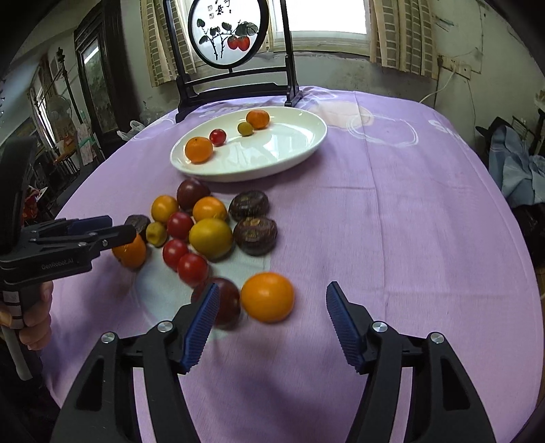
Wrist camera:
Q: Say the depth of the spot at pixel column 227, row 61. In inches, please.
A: 16.5 inches
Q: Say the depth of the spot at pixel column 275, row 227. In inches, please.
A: 7.6 inches
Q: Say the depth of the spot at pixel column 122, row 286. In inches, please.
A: 7.2 inches
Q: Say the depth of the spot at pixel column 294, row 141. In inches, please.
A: 12.4 inches
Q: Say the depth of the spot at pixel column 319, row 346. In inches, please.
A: 5.3 inches
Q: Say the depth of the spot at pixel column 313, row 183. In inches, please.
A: 10.0 inches
